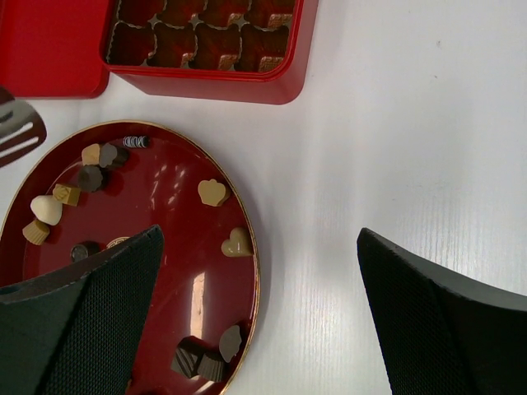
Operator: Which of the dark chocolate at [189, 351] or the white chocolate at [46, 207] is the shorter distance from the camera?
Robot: the dark chocolate
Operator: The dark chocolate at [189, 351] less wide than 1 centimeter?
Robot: no
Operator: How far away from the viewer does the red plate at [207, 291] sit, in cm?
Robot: 30.1 centimeters
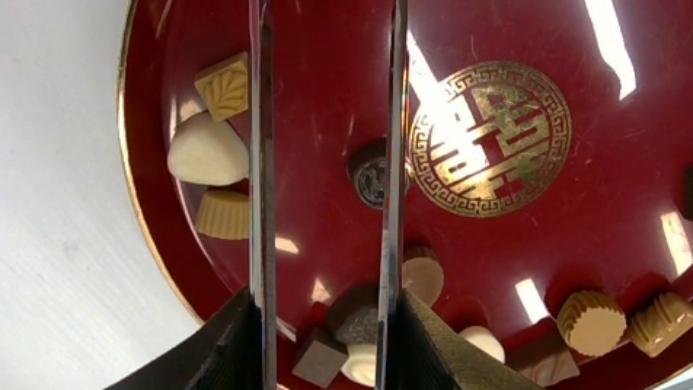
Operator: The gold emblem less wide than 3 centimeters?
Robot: no
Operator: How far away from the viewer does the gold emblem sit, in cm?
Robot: 24.8 centimeters
